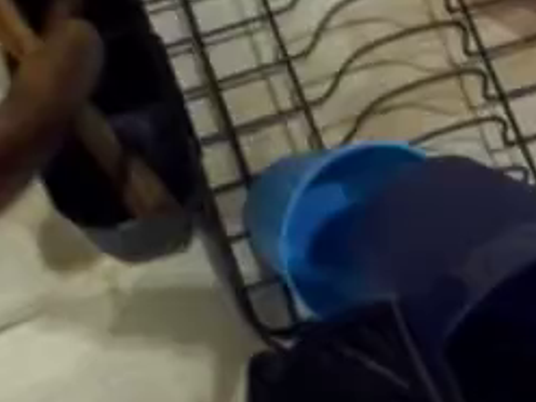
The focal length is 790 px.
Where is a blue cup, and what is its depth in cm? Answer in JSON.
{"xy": [310, 195], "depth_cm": 30.6}
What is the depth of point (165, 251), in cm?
38.3
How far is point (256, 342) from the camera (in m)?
0.41
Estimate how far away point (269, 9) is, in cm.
43.8
